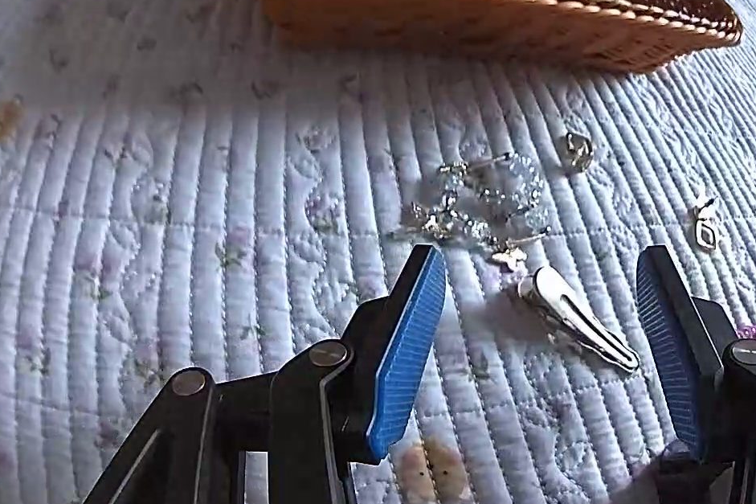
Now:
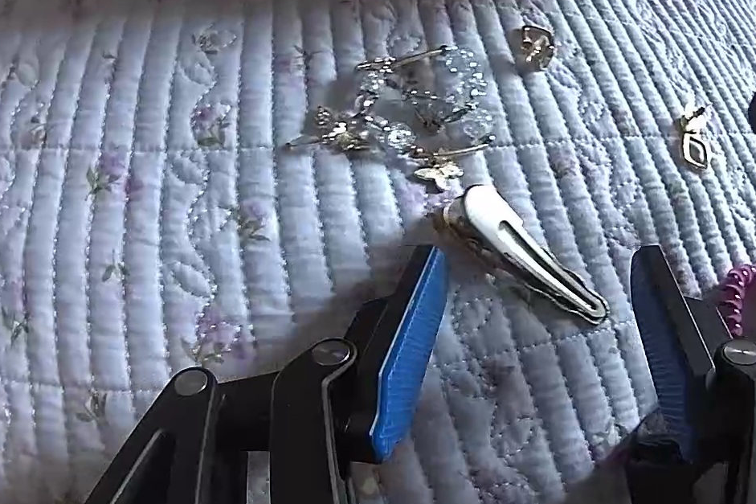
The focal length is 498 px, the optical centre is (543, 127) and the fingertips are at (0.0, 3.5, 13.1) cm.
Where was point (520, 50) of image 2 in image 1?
[565, 155]
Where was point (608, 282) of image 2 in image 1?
[638, 341]
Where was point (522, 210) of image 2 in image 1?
[573, 285]
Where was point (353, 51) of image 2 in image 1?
[433, 155]
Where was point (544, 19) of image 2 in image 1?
[582, 126]
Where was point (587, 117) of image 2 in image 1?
[620, 210]
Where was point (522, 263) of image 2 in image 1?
[576, 326]
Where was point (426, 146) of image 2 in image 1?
[498, 236]
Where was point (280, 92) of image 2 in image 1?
[378, 189]
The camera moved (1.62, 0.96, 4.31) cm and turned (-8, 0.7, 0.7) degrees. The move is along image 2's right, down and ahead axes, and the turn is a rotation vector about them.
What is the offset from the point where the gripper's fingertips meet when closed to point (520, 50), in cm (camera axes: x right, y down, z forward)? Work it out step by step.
In image 1: (565, 155)
Lens distortion: small
Corrected for the turn = (565, 155) rotated by (8, -0.7, -0.7) degrees = (559, 85)
Parallax in x = 559 - 520 = 39 px
Pixels from centre = 559 - 543 = 16 px
Depth = (focal length * move right - pixels from centre * move ahead) / parallax = (498 * 1.62 - 16 * 4.31) / 39 = (806.76 - 68.96) / 39 = 737.8 / 39 = 18.9 cm
Right of the camera = (x - centre x) * depth / focal length = (520 - 543) * 18.9 / 498 = -0.9 cm
Down from the camera = (y - centre y) * depth / focal length = (50 - 127) * 18.9 / 498 = -2.9 cm
Offset = (right, down, depth) - fingertips = (-0.9, -2.9, 18.9) - (0.0, 3.5, 13.1) = (-0.9, -6.4, 5.8) cm
Between the fingers? no
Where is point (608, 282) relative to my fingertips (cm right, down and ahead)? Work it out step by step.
In image 1: (638, 341)
Lens distortion: too large to triangulate
Estimated depth: about 14.9 cm
Right of the camera: about 2.0 cm
Down from the camera: about 4.8 cm
Offset = (right, down, depth) - fingertips = (2.0, 4.8, 14.9) - (0.0, 3.5, 13.1) = (2.0, 1.3, 1.8) cm
Between the fingers? maybe
